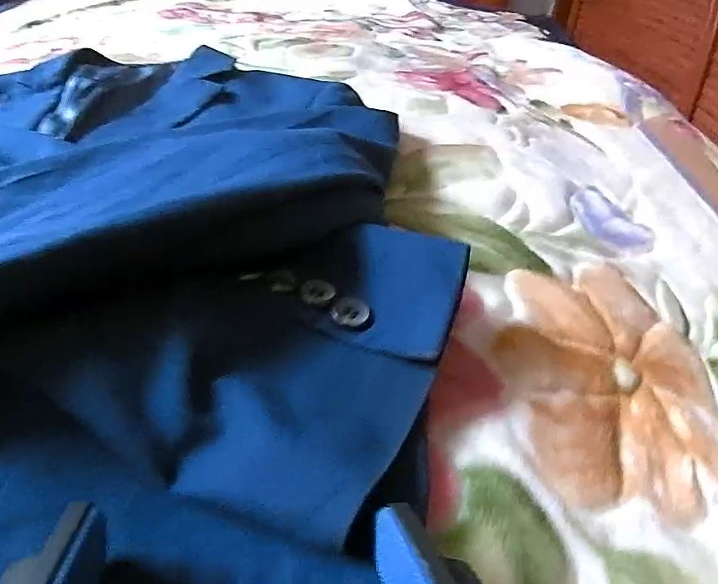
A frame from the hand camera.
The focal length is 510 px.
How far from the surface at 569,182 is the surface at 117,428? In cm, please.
37.5
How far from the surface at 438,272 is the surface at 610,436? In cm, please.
10.0
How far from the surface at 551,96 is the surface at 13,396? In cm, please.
65.4
